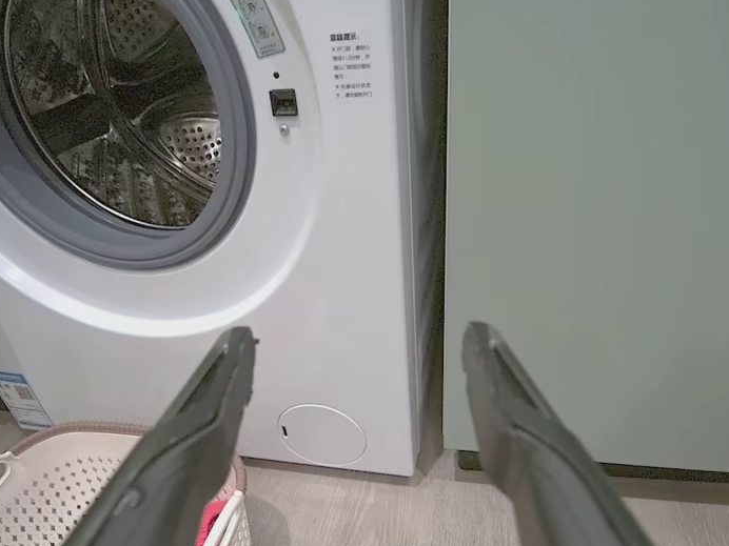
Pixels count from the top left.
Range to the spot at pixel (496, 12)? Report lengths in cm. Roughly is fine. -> 36 cm
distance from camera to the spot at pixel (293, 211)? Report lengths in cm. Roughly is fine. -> 49 cm
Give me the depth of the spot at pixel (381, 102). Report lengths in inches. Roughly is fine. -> 16 in
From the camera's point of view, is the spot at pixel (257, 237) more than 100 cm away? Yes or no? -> no
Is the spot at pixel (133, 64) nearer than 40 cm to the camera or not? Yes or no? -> no
